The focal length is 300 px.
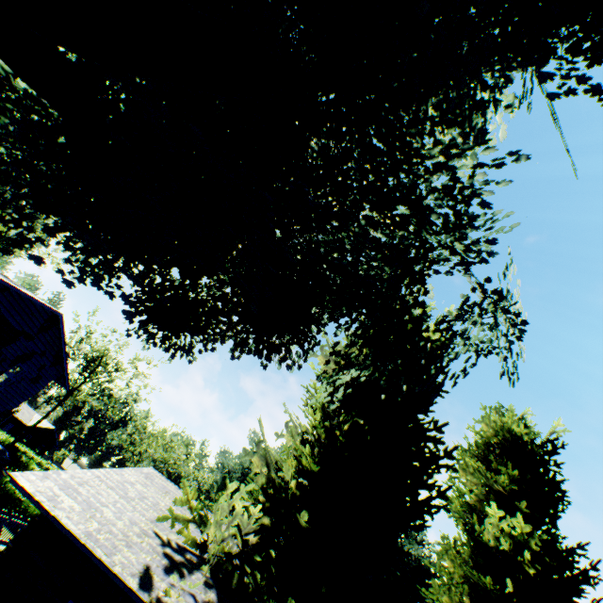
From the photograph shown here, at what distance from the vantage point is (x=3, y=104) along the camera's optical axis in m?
10.5

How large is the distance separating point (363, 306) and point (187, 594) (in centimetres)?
1034

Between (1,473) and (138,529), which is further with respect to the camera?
(1,473)

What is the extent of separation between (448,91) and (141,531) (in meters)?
12.1

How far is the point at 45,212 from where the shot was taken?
669 centimetres

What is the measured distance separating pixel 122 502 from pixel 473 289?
525 inches

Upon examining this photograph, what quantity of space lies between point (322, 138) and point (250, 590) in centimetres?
1851

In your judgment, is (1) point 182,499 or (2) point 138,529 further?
(1) point 182,499

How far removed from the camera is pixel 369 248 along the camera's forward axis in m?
11.0

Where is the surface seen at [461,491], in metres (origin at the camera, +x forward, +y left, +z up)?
(22.08, -11.69, -13.90)

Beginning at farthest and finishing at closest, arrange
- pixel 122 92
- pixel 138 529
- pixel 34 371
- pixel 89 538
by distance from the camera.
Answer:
pixel 34 371 > pixel 122 92 > pixel 138 529 > pixel 89 538

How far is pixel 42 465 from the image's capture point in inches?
2069

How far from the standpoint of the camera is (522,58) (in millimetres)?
5672

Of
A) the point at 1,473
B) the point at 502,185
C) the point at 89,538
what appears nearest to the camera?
the point at 89,538

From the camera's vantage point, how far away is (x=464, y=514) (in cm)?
2114

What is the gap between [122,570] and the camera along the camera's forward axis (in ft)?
20.5

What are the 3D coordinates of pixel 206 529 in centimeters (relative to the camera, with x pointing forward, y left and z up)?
(756, 238, -571)

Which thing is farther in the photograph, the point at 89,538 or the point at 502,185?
the point at 502,185

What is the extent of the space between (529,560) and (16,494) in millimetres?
35569

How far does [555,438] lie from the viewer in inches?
878

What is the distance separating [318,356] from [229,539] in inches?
310

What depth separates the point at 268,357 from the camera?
10906 mm

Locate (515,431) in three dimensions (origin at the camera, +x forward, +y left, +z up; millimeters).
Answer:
(21844, -15530, -9386)
